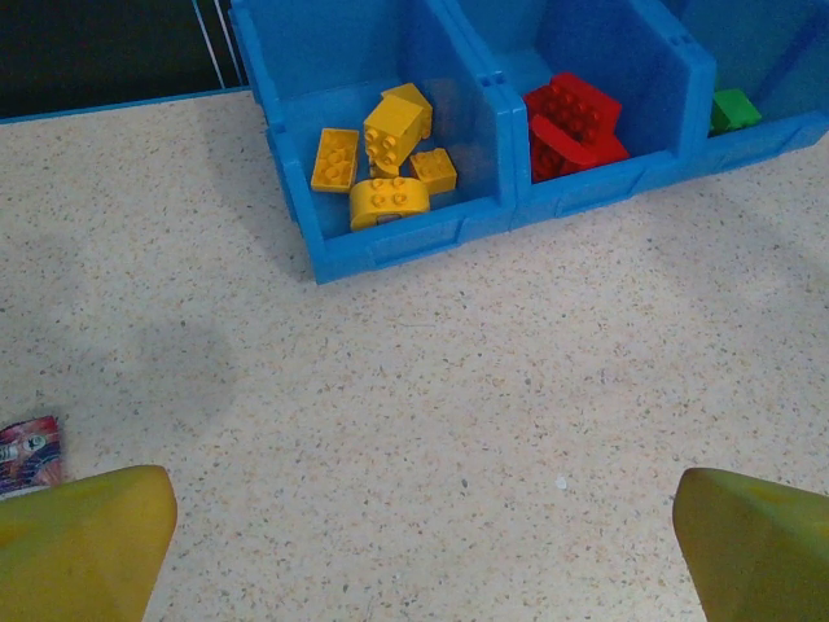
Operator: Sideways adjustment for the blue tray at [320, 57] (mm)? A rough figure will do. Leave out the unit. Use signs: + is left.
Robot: 93
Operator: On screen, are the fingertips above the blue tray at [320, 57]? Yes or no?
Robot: No.
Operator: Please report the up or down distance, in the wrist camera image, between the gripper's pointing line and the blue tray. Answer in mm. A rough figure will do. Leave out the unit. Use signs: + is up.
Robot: 70
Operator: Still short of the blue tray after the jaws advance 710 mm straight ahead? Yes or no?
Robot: No.
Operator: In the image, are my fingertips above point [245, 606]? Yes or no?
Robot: Yes.
